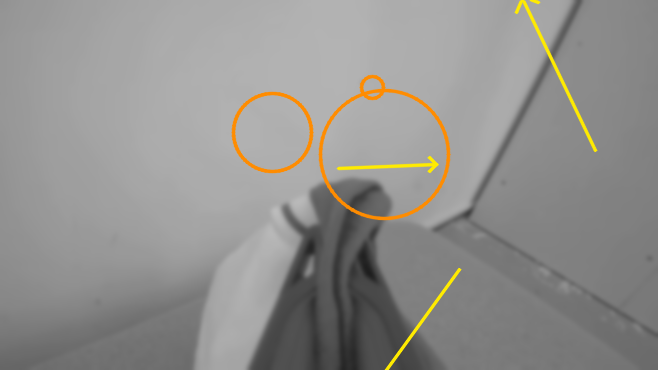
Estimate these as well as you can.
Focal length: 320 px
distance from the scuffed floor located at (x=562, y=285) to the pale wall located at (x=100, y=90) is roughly one hundred forty-four centimetres
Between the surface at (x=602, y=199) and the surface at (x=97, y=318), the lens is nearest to the surface at (x=97, y=318).
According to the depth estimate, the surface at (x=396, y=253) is fifty-two centimetres from the camera.
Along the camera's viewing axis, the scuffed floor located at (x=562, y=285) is one hundred fourteen centimetres out.
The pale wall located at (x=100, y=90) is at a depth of thirty-two centimetres.
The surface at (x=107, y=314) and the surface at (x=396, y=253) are forty-three centimetres apart.
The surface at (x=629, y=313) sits one hundred two centimetres from the camera.
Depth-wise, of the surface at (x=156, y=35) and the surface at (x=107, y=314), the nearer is the surface at (x=156, y=35).
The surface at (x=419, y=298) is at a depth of forty-two centimetres.
